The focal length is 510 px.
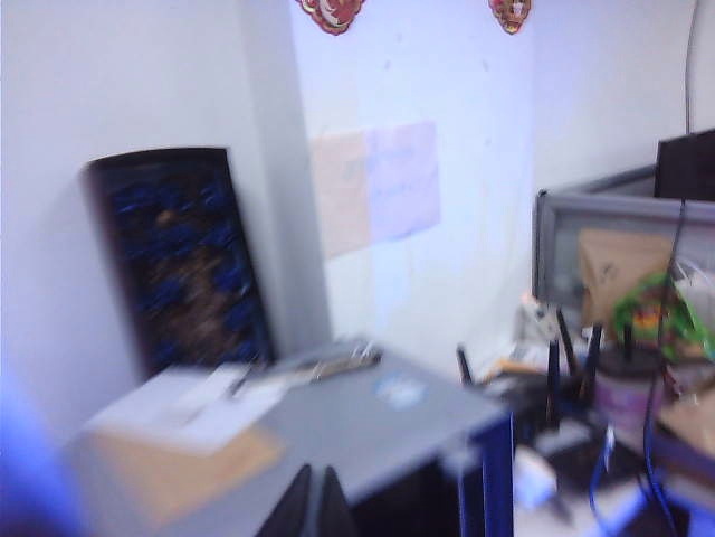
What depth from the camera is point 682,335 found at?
3.403ft

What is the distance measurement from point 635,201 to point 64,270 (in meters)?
1.215

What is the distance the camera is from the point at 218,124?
935mm

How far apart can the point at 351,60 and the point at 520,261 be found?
634mm

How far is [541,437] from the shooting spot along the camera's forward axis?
91.1 cm

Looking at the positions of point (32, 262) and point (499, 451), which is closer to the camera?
point (499, 451)

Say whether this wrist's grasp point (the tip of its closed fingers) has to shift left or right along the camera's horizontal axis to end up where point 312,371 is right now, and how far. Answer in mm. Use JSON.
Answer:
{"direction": "left", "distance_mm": 69}

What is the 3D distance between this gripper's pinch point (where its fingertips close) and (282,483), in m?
0.467

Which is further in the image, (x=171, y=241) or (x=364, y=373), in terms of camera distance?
(x=171, y=241)

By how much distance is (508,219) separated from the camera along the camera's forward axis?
1.171 metres

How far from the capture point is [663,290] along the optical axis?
41.70 inches

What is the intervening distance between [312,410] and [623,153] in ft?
4.768

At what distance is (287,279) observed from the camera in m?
1.086

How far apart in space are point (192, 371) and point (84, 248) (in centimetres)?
29.2

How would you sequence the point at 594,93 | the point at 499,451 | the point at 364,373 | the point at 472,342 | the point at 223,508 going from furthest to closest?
1. the point at 594,93
2. the point at 472,342
3. the point at 364,373
4. the point at 499,451
5. the point at 223,508

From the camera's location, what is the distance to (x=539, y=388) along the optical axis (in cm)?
101.8

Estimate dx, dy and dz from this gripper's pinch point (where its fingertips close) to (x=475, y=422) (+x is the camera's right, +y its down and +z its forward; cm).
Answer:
(13.6, 14.0, 50.0)

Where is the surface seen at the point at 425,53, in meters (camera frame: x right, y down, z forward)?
(0.108, -0.401, 0.943)

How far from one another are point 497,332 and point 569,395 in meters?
0.291

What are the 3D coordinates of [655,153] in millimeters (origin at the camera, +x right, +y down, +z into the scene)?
(996, -401, 1763)

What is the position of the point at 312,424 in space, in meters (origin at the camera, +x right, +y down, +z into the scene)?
(-0.066, 0.187, 0.615)

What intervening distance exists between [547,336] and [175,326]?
2.854ft

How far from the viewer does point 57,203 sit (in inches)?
32.03

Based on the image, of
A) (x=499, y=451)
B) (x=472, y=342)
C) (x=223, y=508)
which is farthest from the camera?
(x=472, y=342)

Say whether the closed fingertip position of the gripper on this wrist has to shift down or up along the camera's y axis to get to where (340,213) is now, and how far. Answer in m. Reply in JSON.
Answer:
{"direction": "up", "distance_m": 0.139}

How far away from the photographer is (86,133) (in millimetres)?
816
